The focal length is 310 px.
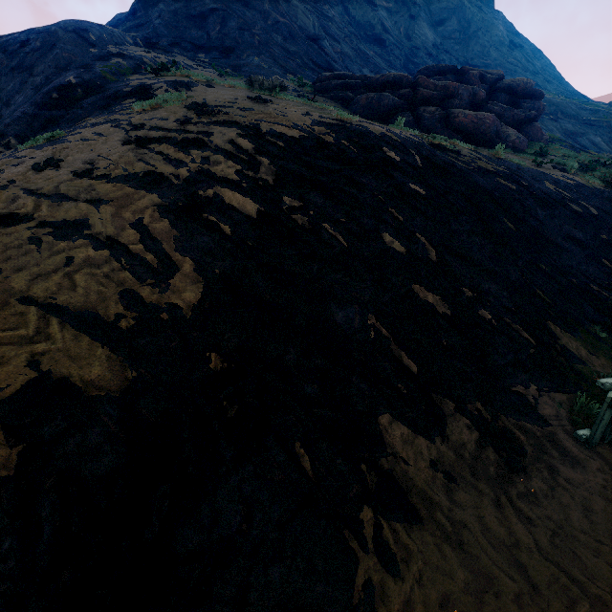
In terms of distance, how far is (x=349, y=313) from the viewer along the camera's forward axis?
384cm

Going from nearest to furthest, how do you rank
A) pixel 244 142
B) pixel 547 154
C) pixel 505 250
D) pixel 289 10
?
pixel 244 142, pixel 505 250, pixel 547 154, pixel 289 10

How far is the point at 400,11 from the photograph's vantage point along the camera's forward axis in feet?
126

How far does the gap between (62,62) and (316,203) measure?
57.0 feet

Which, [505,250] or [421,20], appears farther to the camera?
[421,20]

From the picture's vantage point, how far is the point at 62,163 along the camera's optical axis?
475 centimetres

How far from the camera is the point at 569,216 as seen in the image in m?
9.16

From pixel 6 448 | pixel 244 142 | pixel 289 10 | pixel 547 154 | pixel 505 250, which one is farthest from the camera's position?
pixel 289 10

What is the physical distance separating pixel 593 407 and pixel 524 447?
1.18m

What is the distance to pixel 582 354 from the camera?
5.09 metres

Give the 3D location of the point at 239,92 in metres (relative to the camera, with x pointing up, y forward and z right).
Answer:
(7.74, 11.09, -2.41)

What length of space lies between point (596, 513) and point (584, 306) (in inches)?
209

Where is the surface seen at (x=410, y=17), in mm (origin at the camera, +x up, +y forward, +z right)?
(36245, 38469, 13164)

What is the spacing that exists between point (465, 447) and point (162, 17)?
3251 centimetres

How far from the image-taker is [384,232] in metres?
5.34

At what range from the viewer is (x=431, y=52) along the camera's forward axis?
126ft

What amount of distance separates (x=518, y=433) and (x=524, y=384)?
0.87m

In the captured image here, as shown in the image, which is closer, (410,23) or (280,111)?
(280,111)

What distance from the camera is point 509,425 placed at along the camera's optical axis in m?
3.58

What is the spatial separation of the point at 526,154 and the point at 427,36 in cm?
3772

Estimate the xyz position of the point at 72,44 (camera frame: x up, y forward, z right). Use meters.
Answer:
(12.72, 14.88, -11.37)

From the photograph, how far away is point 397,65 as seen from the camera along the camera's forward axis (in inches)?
1324

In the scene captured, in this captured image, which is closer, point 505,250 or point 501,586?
point 501,586
